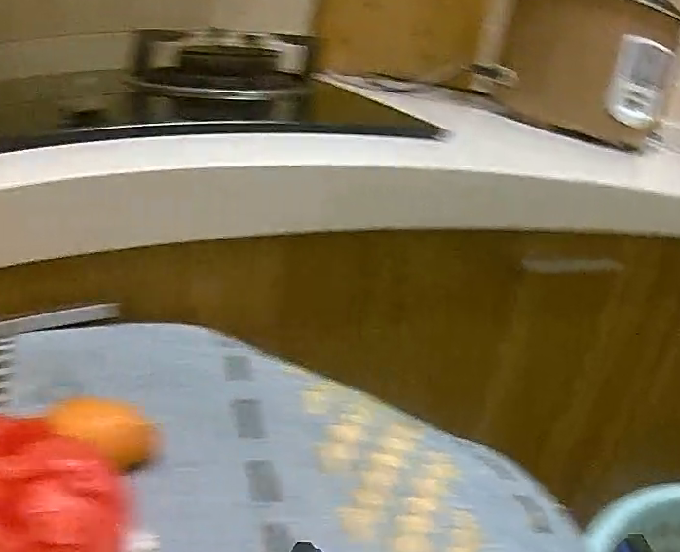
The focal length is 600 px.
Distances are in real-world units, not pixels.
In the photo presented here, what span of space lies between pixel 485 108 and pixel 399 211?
1.564ft

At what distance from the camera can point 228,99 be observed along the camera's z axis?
577mm

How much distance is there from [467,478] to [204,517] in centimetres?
13.2

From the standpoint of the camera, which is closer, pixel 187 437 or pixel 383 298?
pixel 187 437

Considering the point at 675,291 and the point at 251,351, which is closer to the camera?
the point at 251,351

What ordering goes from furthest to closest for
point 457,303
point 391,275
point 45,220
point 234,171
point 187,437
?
1. point 457,303
2. point 391,275
3. point 234,171
4. point 45,220
5. point 187,437

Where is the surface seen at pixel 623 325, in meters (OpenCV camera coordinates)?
(0.342, 0.053, 0.670)

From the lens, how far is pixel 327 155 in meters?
0.429

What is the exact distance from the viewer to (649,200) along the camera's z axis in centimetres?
56.5

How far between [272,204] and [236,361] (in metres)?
0.116

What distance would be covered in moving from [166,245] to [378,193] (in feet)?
0.506

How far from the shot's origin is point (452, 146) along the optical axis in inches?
20.84

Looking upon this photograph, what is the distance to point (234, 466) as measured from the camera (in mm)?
278

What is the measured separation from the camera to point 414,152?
476 millimetres

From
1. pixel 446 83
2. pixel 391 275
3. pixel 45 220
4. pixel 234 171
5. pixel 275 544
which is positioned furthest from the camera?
pixel 446 83

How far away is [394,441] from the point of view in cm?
29.9

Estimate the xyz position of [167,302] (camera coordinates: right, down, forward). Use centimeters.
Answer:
(-12.3, 1.4, 41.3)

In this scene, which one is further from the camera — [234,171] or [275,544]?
[234,171]

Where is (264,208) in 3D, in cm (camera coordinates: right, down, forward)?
(-5.2, -4.6, 40.3)

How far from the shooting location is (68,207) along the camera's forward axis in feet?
1.123

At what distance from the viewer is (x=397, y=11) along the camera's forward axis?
0.952 m

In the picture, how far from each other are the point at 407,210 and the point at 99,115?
260 millimetres

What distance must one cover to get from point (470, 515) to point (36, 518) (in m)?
0.193
